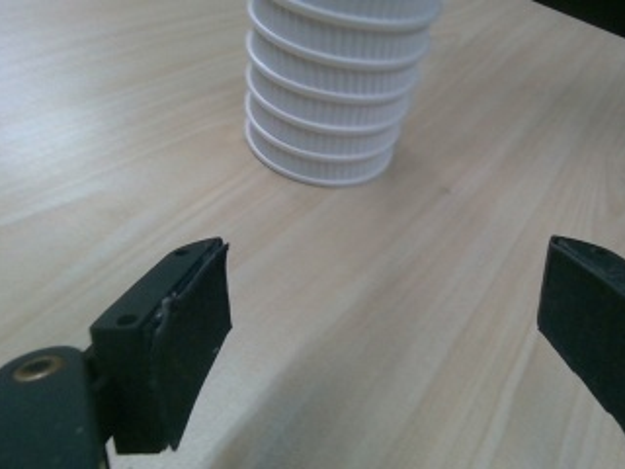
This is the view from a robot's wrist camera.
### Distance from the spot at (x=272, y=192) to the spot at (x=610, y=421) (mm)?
About 157 millimetres apart.

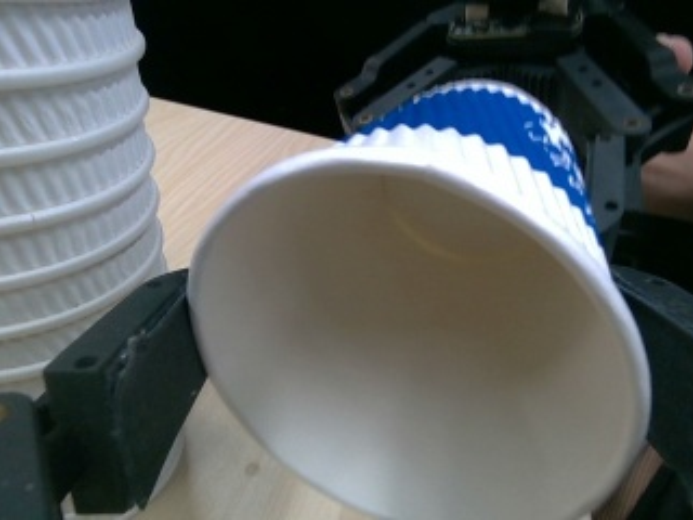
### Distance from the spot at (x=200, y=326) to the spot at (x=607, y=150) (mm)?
About 112 millimetres apart.

